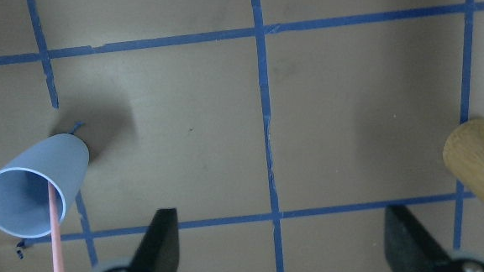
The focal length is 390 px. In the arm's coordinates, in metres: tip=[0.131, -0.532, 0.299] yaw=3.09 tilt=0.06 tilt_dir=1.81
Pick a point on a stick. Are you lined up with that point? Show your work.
Stick: at (53, 212)
Spot straight below the gripper: (256, 84)
Offset right in the picture ~ -0.205 m
Offset up in the picture ~ -0.105 m
Picture right, in the arm's axes = (cos(yaw), sin(yaw)) = (cos(3.09), sin(3.09)) = (-0.999, 0.052)
Picture up, in the arm's axes = (-sin(yaw), cos(yaw)) = (-0.052, -0.999)
Move = offset right * picture right + offset up * picture up = -0.205 * (-0.999, 0.052) + (-0.105) * (-0.052, -0.999) = (0.210, 0.094) m
New position = tip + move = (0.131, -0.532) + (0.210, 0.094) = (0.341, -0.438) m
Length of the move = sqrt(0.210**2 + 0.094**2) = 0.230 m
Lined up (within 0.02 m)? 0.230 >= 0.02, so no
